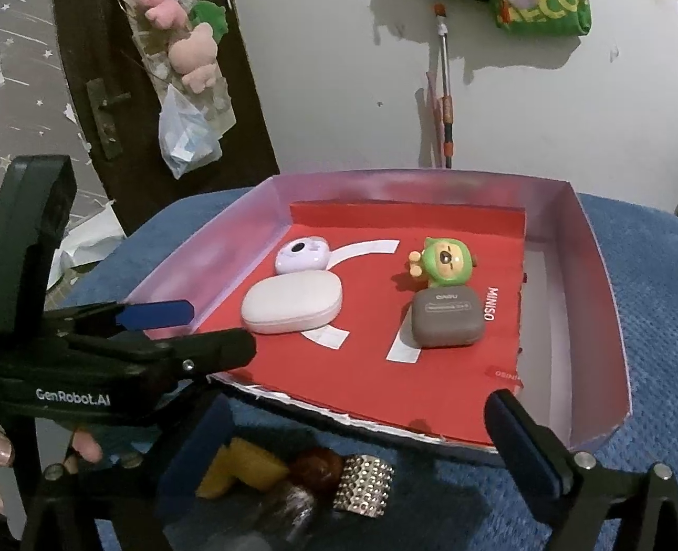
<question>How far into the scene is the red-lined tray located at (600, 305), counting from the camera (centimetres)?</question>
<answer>It's 12.6 centimetres away.</answer>
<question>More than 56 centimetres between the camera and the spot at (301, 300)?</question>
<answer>no</answer>
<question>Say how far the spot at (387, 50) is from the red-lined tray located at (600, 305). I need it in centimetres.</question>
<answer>I'd say 117.7 centimetres.</answer>
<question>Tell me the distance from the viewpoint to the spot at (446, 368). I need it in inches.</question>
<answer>The spot at (446, 368) sits about 7.2 inches away.</answer>
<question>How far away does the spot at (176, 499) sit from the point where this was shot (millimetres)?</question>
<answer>I'd say 63 millimetres.</answer>
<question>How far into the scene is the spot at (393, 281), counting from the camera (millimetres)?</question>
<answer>Around 267 millimetres.</answer>
